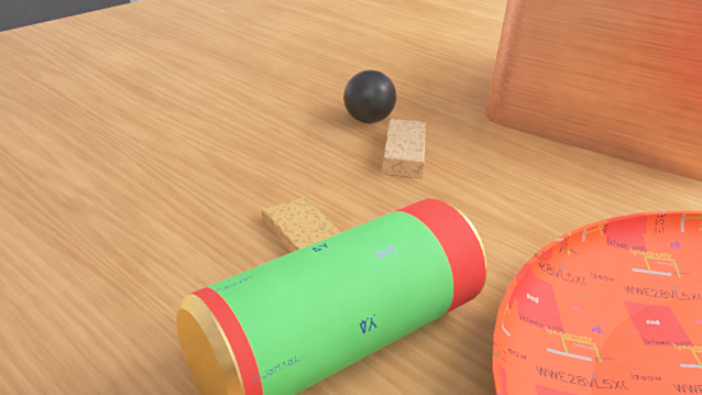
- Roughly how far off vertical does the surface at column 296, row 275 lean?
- 85°
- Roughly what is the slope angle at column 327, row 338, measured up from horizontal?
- 66°
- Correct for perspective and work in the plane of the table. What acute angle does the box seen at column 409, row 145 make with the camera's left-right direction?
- 83°
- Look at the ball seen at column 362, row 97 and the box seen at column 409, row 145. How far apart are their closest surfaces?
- 0.3in
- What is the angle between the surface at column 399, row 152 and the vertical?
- 89°
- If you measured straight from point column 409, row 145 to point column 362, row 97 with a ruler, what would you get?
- 2.2in
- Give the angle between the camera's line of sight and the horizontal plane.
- 33°
